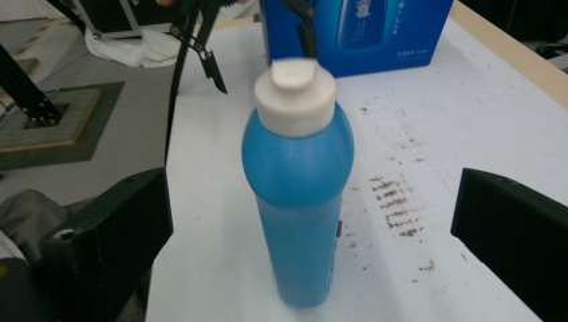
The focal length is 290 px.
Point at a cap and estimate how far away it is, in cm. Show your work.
Pixel: (295, 94)
Endpoints: (255, 97), (334, 97)
Size in the image = 334 - 255 = 79 px
Real size ≈ 2.9 cm
Distance = focal length * real size / size in the image = 290 * 2.9 / 79 = 10.6 cm
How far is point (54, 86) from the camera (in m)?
1.704
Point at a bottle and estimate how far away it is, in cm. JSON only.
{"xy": [299, 195], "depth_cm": 11.7}
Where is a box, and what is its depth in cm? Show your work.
Pixel: (362, 34)
Endpoints: (264, 38), (438, 38)
Size in the image = 438 - 264 = 174 px
Real size ≈ 24.9 cm
Distance = focal length * real size / size in the image = 290 * 24.9 / 174 = 41.5 cm
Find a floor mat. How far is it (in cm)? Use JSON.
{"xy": [93, 133], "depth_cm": 140.3}
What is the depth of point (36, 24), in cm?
231.7
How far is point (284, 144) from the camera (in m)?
0.113
